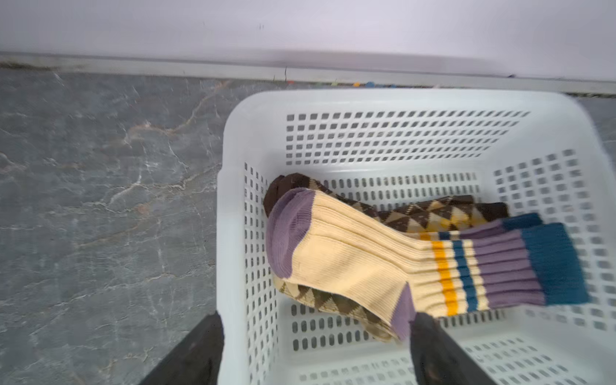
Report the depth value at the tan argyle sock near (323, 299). About 25.7 cm.
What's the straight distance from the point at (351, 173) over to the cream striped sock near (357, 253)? About 10.6 cm.
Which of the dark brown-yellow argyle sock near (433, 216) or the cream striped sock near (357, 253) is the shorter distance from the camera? The cream striped sock.
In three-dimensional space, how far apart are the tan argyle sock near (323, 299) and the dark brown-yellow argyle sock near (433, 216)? About 15.6 cm.
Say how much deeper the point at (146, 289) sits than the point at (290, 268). About 4.9 cm.
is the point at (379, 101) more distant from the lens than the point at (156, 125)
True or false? False.
